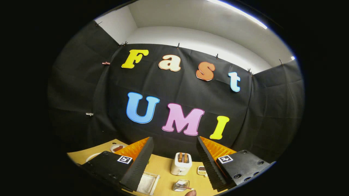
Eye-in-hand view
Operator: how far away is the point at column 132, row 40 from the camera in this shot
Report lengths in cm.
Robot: ~94.3 cm
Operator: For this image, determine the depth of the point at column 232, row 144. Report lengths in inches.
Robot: ~31.1 in
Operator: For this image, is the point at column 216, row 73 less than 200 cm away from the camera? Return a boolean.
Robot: true
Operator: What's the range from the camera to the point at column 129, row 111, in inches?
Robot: ~30.5 in
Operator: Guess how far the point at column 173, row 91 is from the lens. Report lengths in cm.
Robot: ~82.4 cm
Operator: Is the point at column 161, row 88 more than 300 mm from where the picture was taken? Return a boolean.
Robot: true
